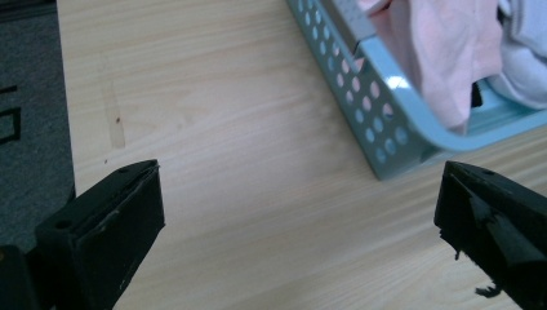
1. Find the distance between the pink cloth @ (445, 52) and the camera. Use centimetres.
20.3 cm, roughly.
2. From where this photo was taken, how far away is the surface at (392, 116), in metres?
I'd say 0.151 m.
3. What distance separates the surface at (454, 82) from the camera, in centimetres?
Maybe 20.5 cm.
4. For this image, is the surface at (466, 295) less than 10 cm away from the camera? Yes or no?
No.
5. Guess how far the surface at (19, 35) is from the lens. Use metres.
Looks like 1.000 m.
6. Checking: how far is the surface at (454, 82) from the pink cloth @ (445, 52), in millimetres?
Somewhere around 23 mm.
